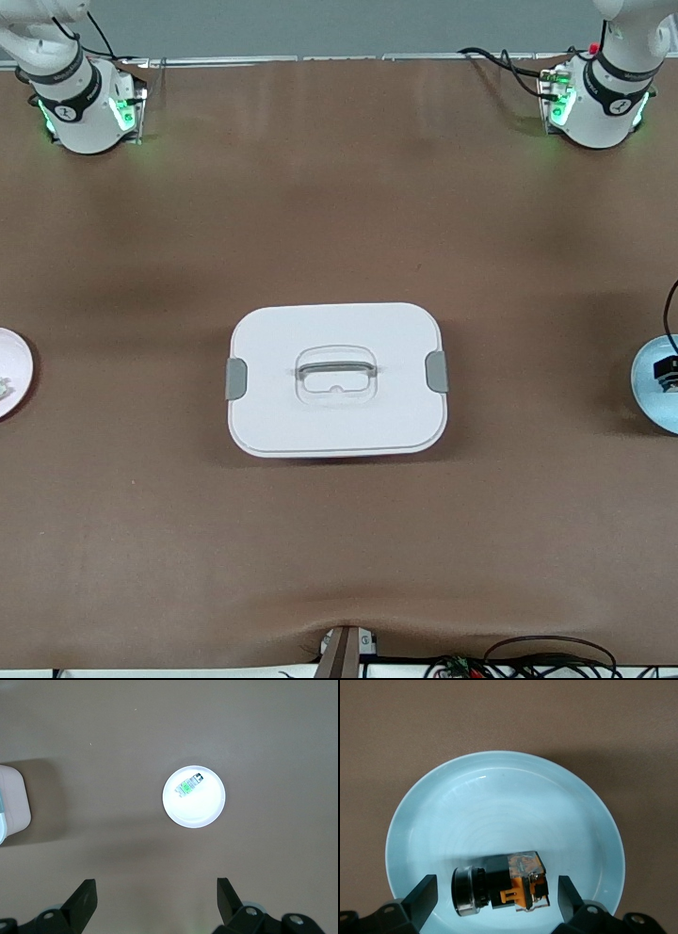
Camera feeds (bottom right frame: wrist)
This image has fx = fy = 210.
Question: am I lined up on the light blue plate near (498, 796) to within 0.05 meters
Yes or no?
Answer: No

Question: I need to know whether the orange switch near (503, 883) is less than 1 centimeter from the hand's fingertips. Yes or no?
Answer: No

